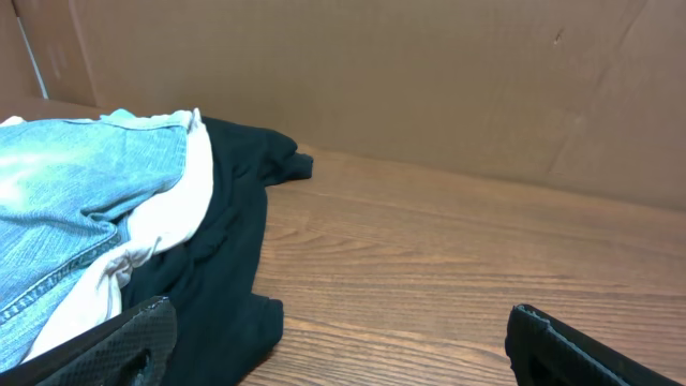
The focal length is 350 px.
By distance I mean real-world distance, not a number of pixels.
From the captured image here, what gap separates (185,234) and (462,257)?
0.302 m

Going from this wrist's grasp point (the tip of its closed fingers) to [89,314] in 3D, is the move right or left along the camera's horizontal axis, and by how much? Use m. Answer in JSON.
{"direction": "left", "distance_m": 0.146}

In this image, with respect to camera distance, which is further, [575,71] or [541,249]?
[575,71]

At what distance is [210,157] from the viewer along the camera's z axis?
428 mm

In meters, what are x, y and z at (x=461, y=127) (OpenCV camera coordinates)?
(0.196, -0.113, 0.585)

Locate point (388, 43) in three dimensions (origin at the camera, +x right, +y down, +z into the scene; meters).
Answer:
(0.065, -0.224, 0.516)

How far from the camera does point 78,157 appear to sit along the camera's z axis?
37.8 cm

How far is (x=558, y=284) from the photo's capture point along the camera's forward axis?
40.0cm

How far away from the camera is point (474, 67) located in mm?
531

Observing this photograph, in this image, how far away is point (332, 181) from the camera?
20.51 inches

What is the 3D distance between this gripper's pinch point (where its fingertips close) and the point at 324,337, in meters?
0.209

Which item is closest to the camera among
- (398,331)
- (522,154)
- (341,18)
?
(398,331)

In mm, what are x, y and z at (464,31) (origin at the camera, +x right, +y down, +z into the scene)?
(174, -236, 503)

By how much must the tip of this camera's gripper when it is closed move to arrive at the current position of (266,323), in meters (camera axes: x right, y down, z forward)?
(-0.060, 0.066, 0.173)

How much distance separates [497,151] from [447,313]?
1.234 ft

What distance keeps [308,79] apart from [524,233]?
15.55 inches

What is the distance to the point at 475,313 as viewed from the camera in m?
0.339

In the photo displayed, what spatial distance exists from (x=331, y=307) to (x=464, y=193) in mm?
337

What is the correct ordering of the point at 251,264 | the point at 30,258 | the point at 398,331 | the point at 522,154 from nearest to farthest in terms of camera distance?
1. the point at 30,258
2. the point at 398,331
3. the point at 251,264
4. the point at 522,154

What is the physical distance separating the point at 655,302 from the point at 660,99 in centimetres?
35.0

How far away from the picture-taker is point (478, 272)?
394mm

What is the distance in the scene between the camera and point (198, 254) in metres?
0.304

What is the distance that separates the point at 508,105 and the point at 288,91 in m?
0.358

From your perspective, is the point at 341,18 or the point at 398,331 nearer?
the point at 398,331

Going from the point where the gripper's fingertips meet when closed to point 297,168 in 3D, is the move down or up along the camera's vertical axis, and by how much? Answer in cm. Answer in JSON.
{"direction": "up", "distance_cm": 7.0}

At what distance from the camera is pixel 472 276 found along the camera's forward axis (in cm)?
38.6
